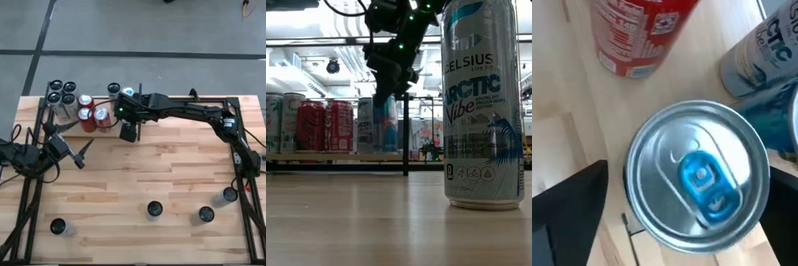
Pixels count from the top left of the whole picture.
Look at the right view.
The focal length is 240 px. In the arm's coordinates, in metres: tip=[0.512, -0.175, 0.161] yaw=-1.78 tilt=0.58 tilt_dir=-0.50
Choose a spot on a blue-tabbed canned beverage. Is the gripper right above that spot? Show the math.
Blue-tabbed canned beverage: at (697, 177)
Spot straight below the gripper: (681, 171)
Gap right in the image ≈ -0.003 m
Gap up in the image ≈ -0.003 m
Image right, in the arm's axes = (cos(yaw), sin(yaw)) = (cos(-1.78), sin(-1.78)) = (-0.208, -0.978)
Image up, in the arm's axes = (-sin(yaw), cos(yaw)) = (0.978, -0.208)
Move = gap right × image right + gap up × image up = -0.003 × (-0.208, -0.978) + (-0.003) × (0.978, -0.208) = (-0.002, 0.004) m
Target = tip + move = (0.512, -0.175) + (-0.002, 0.004) = (0.510, -0.171) m
Distance to move = √((-0.002)² + 0.004²) = 0.004 m
Lined up (within 0.02 m)? 0.004 < 0.02, so yes
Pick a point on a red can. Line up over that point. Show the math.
Red can: at (634, 33)
Spot straight below the gripper: (681, 171)
Gap right in the image ≈ -0.021 m
Gap up in the image ≈ 0.079 m
Image right, in the arm's axes = (cos(yaw), sin(yaw)) = (cos(-1.78), sin(-1.78)) = (-0.208, -0.978)
Image up, in the arm's axes = (-sin(yaw), cos(yaw)) = (0.978, -0.208)
Move = gap right × image right + gap up × image up = -0.021 × (-0.208, -0.978) + 0.079 × (0.978, -0.208) = (0.082, 0.004) m
Target = tip + move = (0.512, -0.175) + (0.082, 0.004) = (0.594, -0.171) m
Distance to move = √(0.082² + 0.004²) = 0.082 m
Already lined up (within 0.02 m)? 0.082 ≥ 0.02, so no
